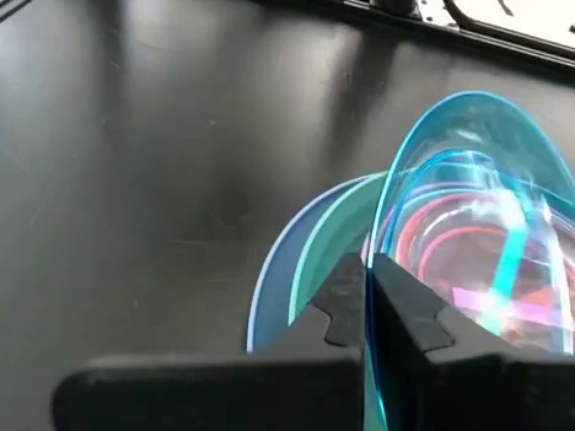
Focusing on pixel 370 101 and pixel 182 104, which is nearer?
pixel 182 104

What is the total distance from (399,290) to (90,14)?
0.408 metres

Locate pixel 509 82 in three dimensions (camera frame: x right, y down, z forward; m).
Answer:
(0.259, -0.155, 0.441)

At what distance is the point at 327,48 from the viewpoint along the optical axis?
414 millimetres

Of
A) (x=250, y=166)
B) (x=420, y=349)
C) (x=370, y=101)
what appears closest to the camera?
(x=420, y=349)

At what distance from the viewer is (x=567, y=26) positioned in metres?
2.678

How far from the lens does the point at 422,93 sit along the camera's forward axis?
390mm

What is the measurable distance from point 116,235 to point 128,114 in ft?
0.351

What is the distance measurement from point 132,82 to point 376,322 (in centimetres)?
30.1

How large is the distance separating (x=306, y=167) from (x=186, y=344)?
0.493 feet

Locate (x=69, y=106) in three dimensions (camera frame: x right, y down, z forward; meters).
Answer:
(-0.153, -0.077, 0.293)

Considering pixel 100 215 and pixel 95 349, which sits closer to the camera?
pixel 95 349

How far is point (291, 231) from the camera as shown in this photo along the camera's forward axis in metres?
0.235

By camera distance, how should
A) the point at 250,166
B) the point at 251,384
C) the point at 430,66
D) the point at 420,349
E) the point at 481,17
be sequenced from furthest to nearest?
the point at 481,17, the point at 430,66, the point at 250,166, the point at 420,349, the point at 251,384

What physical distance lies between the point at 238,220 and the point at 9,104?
0.178 m

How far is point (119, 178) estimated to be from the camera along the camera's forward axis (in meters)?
0.259

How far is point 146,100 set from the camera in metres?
0.312

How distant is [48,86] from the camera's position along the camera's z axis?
0.993 feet

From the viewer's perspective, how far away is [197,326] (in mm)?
208

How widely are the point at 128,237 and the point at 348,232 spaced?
0.124 meters

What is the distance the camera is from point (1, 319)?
0.643 ft

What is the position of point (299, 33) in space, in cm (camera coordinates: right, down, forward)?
(1.3, -19.4, 42.2)

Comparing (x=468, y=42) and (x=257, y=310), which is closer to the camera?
(x=257, y=310)
